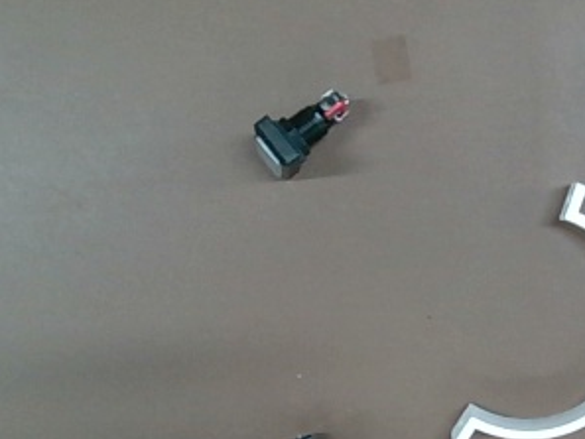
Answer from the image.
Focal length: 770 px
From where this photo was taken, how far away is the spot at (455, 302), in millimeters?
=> The spot at (455, 302) sits about 514mm away.
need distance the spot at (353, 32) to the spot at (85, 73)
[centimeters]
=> It comes to 18.3cm.
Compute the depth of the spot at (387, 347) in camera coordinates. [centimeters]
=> Close to 52.3cm.
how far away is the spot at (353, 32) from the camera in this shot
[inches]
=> Maybe 20.7in.
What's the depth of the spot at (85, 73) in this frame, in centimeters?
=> Approximately 55.8cm.
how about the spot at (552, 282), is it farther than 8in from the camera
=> yes
